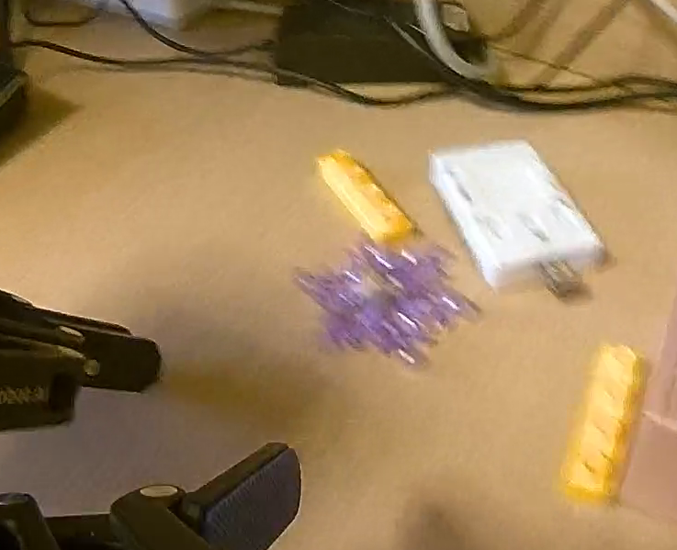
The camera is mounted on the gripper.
> So how far away from us is the surface at x=158, y=256 in this picture? (in centimeters) Format: JSON
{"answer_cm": 30.2}
> The surface at x=65, y=11 — depth? (in centimeters) Format: JSON
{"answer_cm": 50.5}
> Find the distance between the surface at x=492, y=450 and the camera. (in centimeters) Format: JSON
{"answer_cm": 22.5}
> What's the camera's distance to the surface at x=592, y=45? (in centimeters) Format: JSON
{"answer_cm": 37.6}
> Estimate how far from the lens the surface at x=517, y=543 is. (in centimeters) Format: JSON
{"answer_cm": 20.0}
> At what distance from the camera does the surface at x=407, y=31 appear? (in centimeters) Format: JSON
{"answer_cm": 36.2}
> Guess how far the surface at x=447, y=163 is from the lens. (in centimeters) Format: JSON
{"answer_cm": 30.7}
> Find the real distance, not the image one, between the surface at x=517, y=543 and the surface at x=447, y=163. (in centimeters) Format: JSON
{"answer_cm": 17.2}
